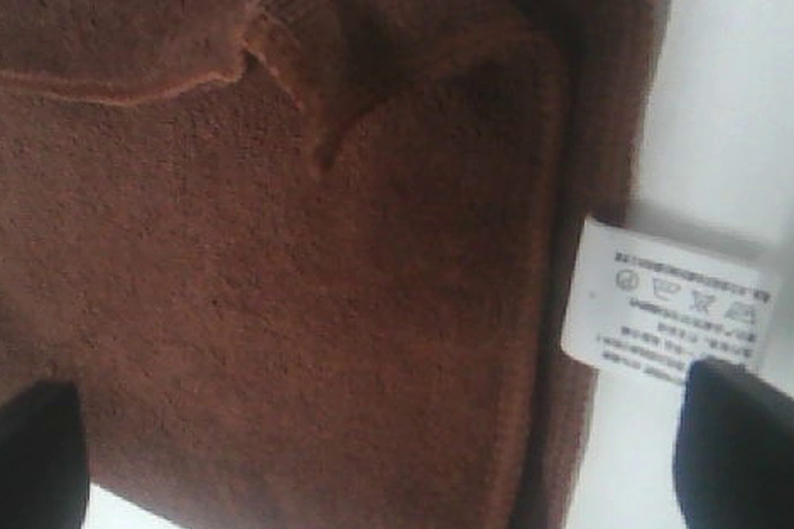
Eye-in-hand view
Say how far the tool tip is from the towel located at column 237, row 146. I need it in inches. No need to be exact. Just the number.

3

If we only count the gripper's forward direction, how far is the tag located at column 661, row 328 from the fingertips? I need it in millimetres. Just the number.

30

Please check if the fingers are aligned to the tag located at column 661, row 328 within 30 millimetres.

No

